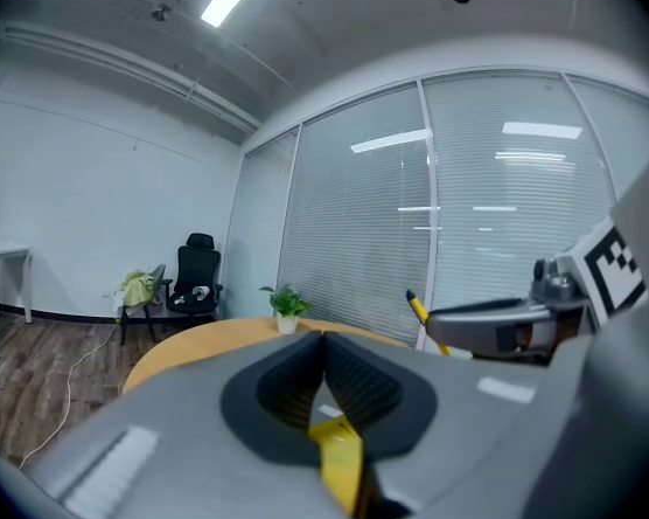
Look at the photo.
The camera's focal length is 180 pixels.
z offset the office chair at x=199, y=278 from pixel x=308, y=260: 536 millimeters
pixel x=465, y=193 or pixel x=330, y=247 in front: pixel x=465, y=193
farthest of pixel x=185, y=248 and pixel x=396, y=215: pixel x=185, y=248
